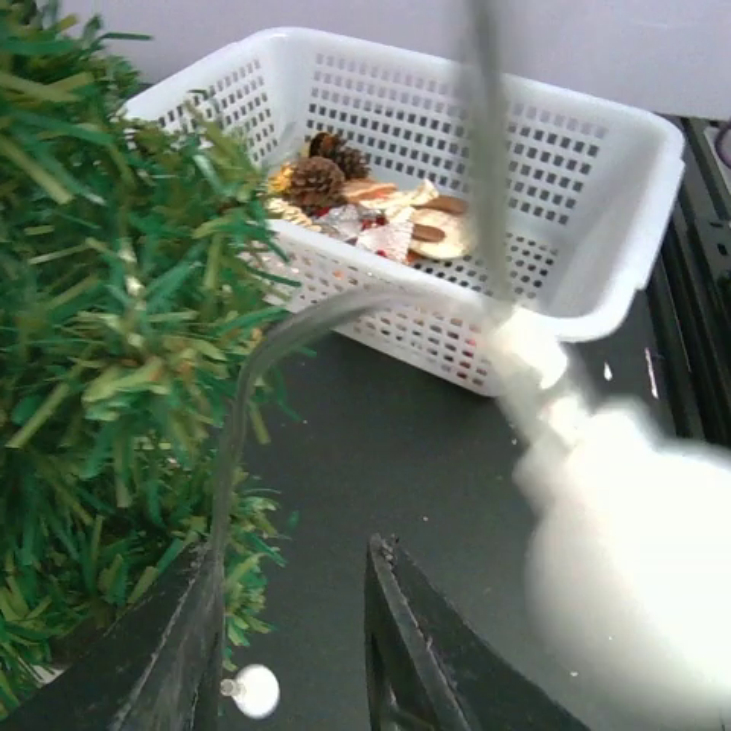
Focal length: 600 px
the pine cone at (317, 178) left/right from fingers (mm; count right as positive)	12
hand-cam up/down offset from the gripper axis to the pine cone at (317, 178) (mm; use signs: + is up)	2
